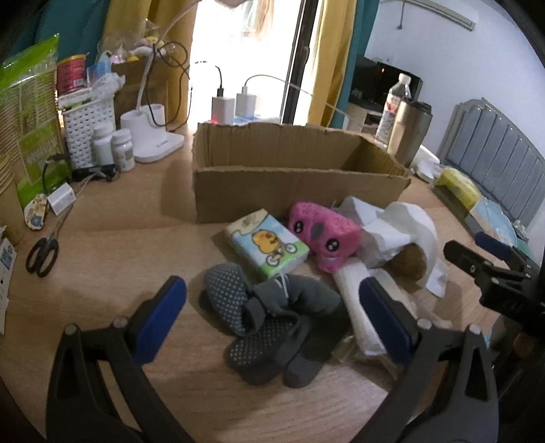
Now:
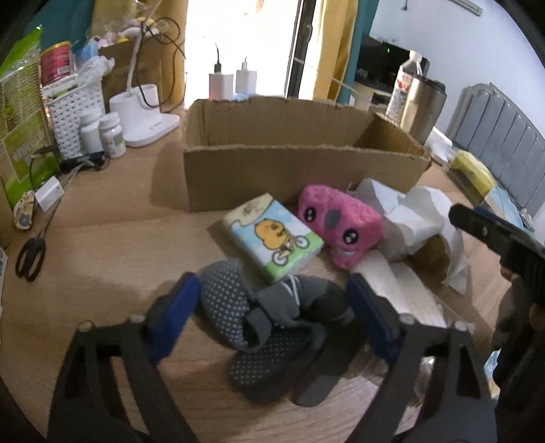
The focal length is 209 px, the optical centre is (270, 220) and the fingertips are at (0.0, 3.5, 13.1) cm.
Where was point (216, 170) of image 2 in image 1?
[221, 189]
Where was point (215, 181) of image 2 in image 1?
[220, 197]
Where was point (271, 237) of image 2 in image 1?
[266, 243]
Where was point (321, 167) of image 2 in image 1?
[308, 187]
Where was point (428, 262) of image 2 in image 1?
[405, 268]
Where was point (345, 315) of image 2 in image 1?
[325, 308]
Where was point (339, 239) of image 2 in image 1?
[322, 247]
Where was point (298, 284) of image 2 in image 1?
[287, 280]
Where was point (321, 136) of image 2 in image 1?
[310, 159]
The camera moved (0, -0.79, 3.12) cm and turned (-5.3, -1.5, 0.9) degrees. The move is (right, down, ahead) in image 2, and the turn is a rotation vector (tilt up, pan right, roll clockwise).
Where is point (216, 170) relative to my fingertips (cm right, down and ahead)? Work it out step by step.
In image 1: (221, 189)
Lens distortion: small
Corrected for the turn = (221, 189) rotated by (5.3, 1.5, -0.9) degrees = (225, 170)
Parallax in x = 225 − 216 = 9 px, too small to triangulate
Depth by eye ≈ 14.4 cm
Right of the camera ≈ -3.9 cm
Down from the camera ≈ -3.6 cm
From the fingertips = (right, down, depth) − fingertips = (-3.9, -3.6, 14.4) − (0.0, 3.5, 13.1) = (-3.9, -7.1, 1.3) cm
Is that point where the fingertips would close? no
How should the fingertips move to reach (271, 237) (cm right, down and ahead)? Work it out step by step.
In image 1: (266, 243)
Lens distortion: small
Corrected for the turn = (266, 243) rotated by (5.3, 1.5, -0.9) degrees = (272, 224)
Parallax in y = 224 − 237 = -13 px
Pixels from centre = 224 − 220 = 4 px
Depth = (focal length × move down − pixels from centre × move ahead) ÷ parallax = (209 × (-0.79) − 4 × 3.12) ÷ (-13) = (-165.11 − 12.48) ÷ (-13) = -177.59 ÷ (-13) = 13.7 cm
Right of the camera = (x − centre x) × depth ÷ focal length = (271 − 270) × 13.7 ÷ 209 = 0.1 cm
Down from the camera = (y − centre y) × depth ÷ focal length = (237 − 220) × 13.7 ÷ 209 = 1.1 cm
From the fingertips = (right, down, depth) − fingertips = (0.1, 1.1, 13.7) − (0.0, 3.5, 13.1) = (0.1, -2.4, 0.6) cm
Is that point where the fingertips would close? no
